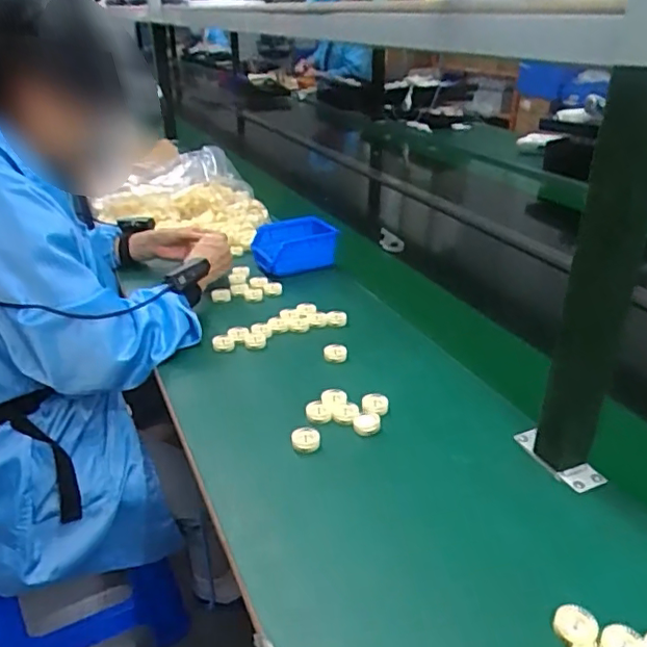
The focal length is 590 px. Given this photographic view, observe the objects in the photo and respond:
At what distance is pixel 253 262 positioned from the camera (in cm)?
112.7

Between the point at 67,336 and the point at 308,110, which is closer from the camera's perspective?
the point at 67,336

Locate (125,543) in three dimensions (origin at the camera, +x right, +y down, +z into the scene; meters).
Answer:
(-0.338, 0.376, 1.015)

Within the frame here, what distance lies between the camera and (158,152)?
6.416ft

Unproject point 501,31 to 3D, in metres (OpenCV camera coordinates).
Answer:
(0.184, -0.301, 0.613)

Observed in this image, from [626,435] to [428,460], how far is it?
214 millimetres

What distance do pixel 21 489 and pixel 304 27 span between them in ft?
3.091

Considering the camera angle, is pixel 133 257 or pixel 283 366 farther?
pixel 133 257

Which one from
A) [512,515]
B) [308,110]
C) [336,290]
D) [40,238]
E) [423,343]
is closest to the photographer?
[512,515]

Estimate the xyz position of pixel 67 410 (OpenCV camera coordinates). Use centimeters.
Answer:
(-40.1, 13.6, 93.0)

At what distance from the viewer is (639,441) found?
0.632m

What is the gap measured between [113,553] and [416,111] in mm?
2151

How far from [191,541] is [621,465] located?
75.5 cm

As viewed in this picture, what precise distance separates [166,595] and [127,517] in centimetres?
42.8

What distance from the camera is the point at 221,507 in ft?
1.972

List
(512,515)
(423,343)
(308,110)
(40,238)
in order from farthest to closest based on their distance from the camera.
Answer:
1. (308,110)
2. (423,343)
3. (40,238)
4. (512,515)

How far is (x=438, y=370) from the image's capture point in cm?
80.1

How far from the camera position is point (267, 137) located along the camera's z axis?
2318 millimetres

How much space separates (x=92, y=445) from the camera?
0.983m

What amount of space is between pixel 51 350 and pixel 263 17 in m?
0.718

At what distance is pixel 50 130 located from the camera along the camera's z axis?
1020 mm

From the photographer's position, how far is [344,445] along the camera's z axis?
68.2 cm

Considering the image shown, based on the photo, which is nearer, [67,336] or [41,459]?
[67,336]
